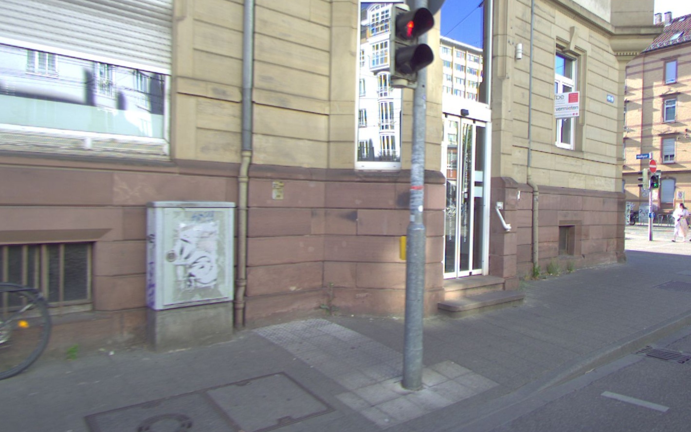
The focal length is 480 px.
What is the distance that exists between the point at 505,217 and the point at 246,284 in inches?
149

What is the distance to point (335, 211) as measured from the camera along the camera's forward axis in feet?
19.6

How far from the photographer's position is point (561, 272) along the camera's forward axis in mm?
9632

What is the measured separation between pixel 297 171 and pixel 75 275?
2.48 metres

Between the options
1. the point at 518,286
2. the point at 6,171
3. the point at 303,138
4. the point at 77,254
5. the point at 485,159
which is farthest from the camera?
the point at 518,286

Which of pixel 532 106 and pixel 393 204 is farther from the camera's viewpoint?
pixel 532 106

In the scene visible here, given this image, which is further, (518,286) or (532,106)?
(532,106)

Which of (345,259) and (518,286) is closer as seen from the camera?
(345,259)

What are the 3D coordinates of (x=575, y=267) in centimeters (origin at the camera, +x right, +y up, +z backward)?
(490, -106, -1002)

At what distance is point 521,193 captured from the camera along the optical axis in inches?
339

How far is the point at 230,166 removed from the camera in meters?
5.42

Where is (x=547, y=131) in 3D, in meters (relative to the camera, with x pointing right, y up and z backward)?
(4.08, 1.63, -9.47)

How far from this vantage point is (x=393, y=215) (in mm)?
5918

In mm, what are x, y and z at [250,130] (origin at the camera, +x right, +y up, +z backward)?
(-1050, 918, -5418)

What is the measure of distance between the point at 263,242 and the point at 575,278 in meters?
6.52

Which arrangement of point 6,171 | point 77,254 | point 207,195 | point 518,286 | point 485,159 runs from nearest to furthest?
1. point 6,171
2. point 77,254
3. point 207,195
4. point 485,159
5. point 518,286

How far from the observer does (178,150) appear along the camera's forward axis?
508 centimetres

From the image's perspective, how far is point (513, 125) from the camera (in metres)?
7.03

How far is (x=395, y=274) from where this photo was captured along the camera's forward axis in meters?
5.90

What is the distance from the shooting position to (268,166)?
5.60 m

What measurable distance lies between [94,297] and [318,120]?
120 inches

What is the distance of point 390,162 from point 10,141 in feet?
13.0

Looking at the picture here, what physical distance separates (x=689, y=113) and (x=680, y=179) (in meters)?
6.02
